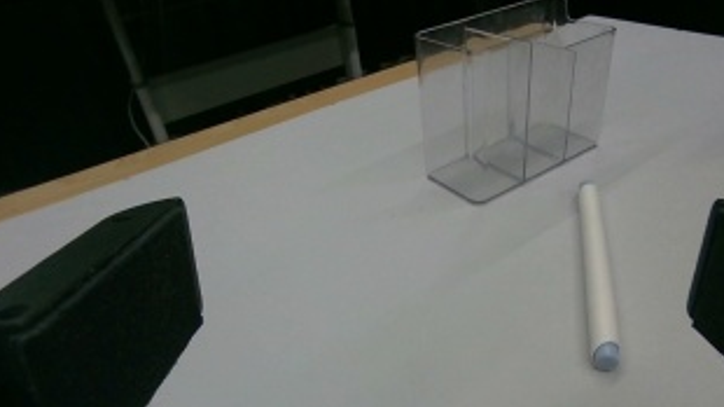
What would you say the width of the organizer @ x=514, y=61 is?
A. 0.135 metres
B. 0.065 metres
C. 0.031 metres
A
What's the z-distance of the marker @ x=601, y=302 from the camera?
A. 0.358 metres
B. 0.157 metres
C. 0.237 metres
C
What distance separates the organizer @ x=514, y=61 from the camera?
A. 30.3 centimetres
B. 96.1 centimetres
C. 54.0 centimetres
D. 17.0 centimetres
A
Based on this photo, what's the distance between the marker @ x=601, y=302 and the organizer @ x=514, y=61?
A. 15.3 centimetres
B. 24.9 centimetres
A
